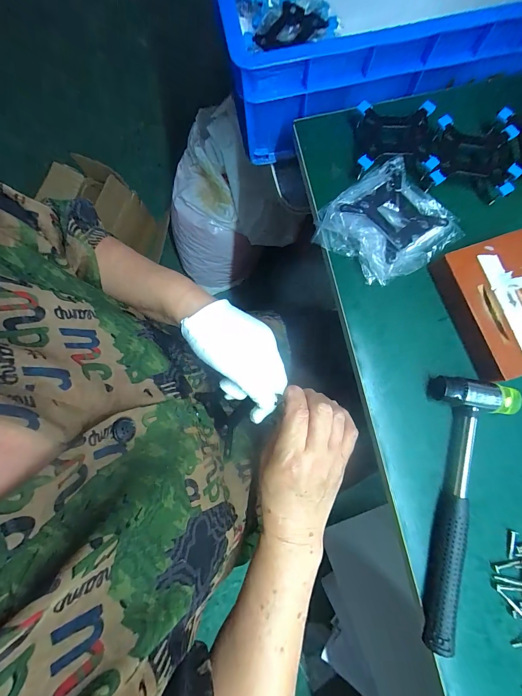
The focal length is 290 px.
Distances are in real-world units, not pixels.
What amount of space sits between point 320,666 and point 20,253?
129.8 cm

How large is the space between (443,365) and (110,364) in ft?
1.047

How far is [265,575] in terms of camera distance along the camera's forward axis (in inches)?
10.59

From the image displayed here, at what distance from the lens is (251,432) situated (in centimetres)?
34.1

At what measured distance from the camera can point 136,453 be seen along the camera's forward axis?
0.209 meters

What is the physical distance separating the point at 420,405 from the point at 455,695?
25.2 centimetres

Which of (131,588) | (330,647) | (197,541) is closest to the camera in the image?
(131,588)

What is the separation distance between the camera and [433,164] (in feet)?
1.075

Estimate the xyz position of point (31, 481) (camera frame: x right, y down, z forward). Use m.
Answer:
(-0.112, 0.066, 0.144)

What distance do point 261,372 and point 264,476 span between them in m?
0.095

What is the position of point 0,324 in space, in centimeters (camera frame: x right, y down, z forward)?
(-16.0, -1.4, 18.0)

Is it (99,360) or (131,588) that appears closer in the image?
(131,588)

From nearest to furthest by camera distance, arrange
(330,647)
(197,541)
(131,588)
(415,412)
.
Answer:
(131,588) < (197,541) < (415,412) < (330,647)

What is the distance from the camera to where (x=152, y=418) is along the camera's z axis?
0.759 ft

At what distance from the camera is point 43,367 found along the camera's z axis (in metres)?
0.179

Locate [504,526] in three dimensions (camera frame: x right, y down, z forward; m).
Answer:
(0.235, 0.173, 0.283)

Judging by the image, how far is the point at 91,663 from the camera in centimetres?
14.3

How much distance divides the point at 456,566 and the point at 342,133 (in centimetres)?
48.4

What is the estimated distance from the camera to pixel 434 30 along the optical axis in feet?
1.059

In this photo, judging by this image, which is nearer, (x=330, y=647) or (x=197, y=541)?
(x=197, y=541)

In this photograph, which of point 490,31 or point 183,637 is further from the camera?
point 490,31

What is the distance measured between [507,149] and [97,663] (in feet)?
1.825

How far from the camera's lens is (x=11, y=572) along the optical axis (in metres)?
0.128
